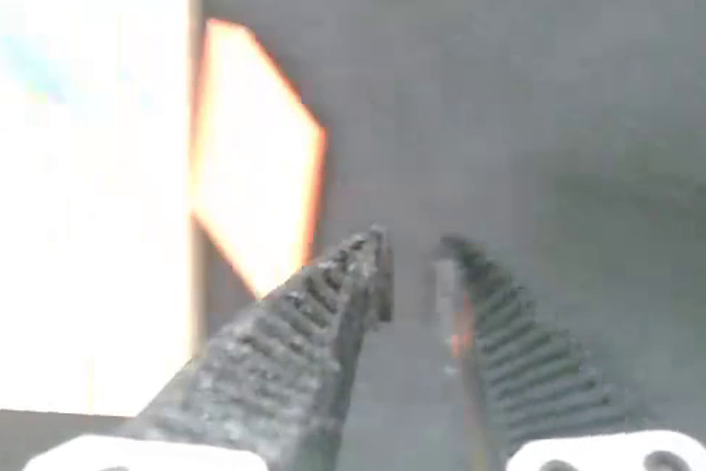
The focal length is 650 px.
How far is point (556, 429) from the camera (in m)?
0.082
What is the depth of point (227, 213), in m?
0.179
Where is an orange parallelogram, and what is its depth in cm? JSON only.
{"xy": [254, 175], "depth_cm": 17.9}
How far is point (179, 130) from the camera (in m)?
0.177
